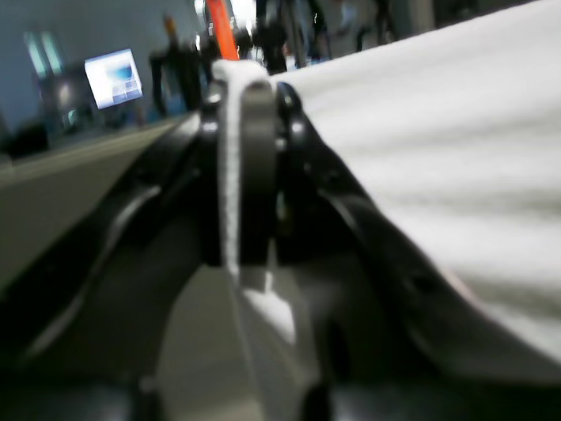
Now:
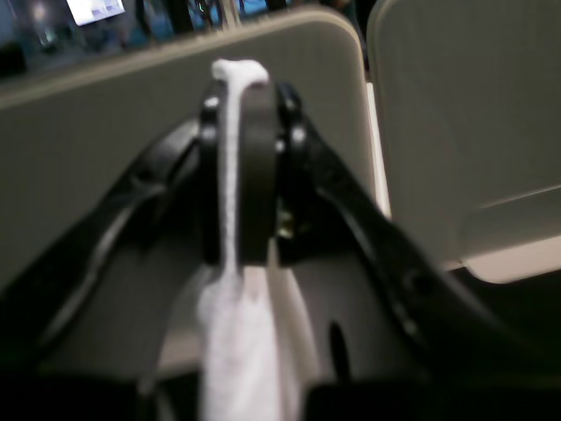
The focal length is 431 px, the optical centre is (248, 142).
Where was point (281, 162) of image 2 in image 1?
on the gripper
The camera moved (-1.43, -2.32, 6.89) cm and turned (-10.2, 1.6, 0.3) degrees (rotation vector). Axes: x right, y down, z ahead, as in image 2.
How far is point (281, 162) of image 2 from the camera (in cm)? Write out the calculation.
Same point in image 1: it moves with the camera, so can't triangulate
Estimated depth ≈ 9.8 cm
